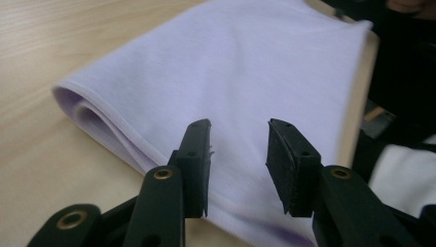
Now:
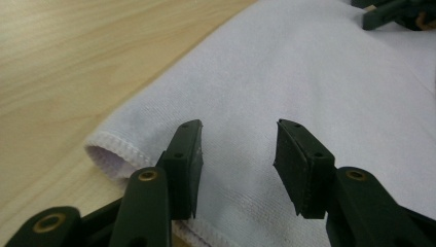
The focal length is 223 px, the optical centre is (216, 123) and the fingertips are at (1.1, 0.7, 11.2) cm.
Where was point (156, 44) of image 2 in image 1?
[130, 19]
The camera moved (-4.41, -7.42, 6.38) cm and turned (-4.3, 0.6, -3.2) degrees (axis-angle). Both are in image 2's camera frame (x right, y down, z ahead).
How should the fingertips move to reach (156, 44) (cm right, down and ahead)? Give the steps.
In image 1: (130, 19)
Lens distortion: small
Without the rotation = (130, 19) rotated by (4.3, -0.6, 3.2) degrees = (130, -8)
Disparity in y = -8 − 44 = -52 px
Pixels from centre = -8 − 123 = -131 px
Depth = (focal length × move down − pixels from centre × move ahead) ÷ disparity = (223 × (-7.42) − (-131) × 6.38) ÷ (-52) = (-1654.66 − (-835.78)) ÷ (-52) = -818.88 ÷ (-52) = 15.7 cm
Right of the camera = (x − centre x) × depth ÷ focal length = (156 − 216) × 15.7 ÷ 223 = -4.2 cm
Down from the camera = (y − centre y) × depth ÷ focal length = (44 − 123) × 15.7 ÷ 223 = -5.6 cm
Offset = (right, down, depth) − fingertips = (-4.2, -5.6, 15.7) − (1.1, 0.7, 11.2) = (-5.3, -6.3, 4.5) cm
Is that point where the fingertips would close? no
